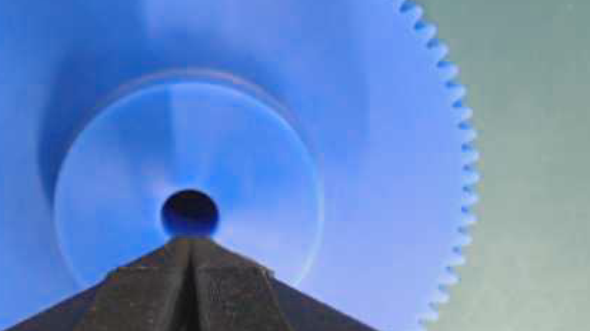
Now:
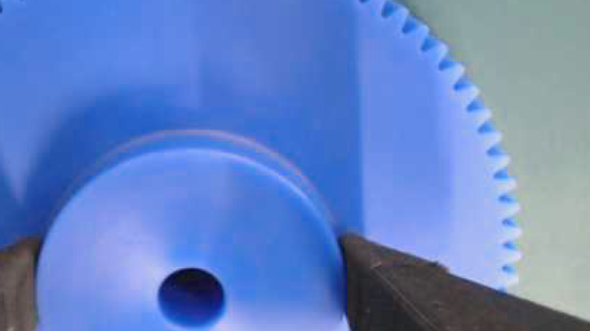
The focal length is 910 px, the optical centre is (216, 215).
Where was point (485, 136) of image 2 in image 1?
[443, 70]
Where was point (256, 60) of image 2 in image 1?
[240, 2]
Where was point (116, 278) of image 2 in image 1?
[122, 194]
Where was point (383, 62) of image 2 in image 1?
[350, 1]
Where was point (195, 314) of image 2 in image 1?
[192, 228]
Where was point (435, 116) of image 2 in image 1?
[397, 49]
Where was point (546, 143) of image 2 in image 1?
[499, 77]
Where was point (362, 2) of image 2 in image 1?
out of view
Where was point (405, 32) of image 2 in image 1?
out of view
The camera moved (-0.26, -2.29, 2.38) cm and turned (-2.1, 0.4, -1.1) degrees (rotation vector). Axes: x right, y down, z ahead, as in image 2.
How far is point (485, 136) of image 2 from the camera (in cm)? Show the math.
In image 1: (443, 70)
Lens distortion: small
With the camera's turn undone = (443, 70) rotated by (2.1, -0.4, 1.1) degrees = (441, 40)
Shift in y = 40 - 136 = -96 px
Pixels from centre = 40 - 215 = -175 px
Depth = (focal length × move down - pixels from centre × move ahead) / shift = (910 × (-2.29) - (-175) × 2.38) / (-96) = (-2083.9 - (-416.5)) / (-96) = -1667.4 / (-96) = 17.4 cm
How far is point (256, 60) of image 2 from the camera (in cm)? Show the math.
In image 1: (240, 2)
Lens distortion: small
With the camera's turn undone = (240, 2) rotated by (2.1, -0.4, 1.1) degrees = (238, -33)
Shift in y = -33 - 60 = -93 px
Pixels from centre = -33 - 215 = -248 px
Depth = (focal length × move down - pixels from centre × move ahead) / shift = (910 × (-2.29) - (-248) × 2.38) / (-93) = (-2083.9 - (-590.24)) / (-93) = -1493.66 / (-93) = 16.1 cm
